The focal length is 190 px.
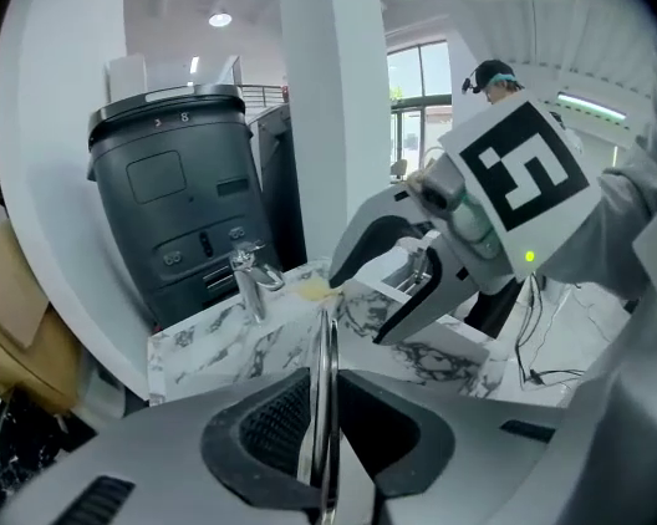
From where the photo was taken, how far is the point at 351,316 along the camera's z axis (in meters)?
0.483

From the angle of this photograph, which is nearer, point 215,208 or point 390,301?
point 390,301

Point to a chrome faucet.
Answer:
[250, 280]

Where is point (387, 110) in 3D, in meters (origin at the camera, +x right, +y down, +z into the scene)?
(0.190, -0.490, 0.505)

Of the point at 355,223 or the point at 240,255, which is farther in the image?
the point at 240,255

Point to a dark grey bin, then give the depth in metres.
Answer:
(173, 199), 0.474 metres

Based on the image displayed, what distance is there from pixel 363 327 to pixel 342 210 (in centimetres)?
34.1

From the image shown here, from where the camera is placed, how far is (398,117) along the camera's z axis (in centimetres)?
432.2

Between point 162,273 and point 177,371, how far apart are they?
41.3cm

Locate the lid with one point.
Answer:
[322, 373]

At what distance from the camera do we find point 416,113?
397.1 centimetres

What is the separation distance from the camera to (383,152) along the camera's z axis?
55.4 cm

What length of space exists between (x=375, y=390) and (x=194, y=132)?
753 mm

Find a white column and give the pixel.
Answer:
[329,100]

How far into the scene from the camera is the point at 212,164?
53.0 cm

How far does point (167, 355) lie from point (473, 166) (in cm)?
48.2

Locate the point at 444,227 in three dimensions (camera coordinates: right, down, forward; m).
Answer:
(0.083, -0.026, 0.123)

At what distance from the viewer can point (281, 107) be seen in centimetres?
77.5

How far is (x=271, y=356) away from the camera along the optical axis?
368 mm

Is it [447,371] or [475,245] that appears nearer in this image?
[475,245]

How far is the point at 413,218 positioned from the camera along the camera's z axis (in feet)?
0.449
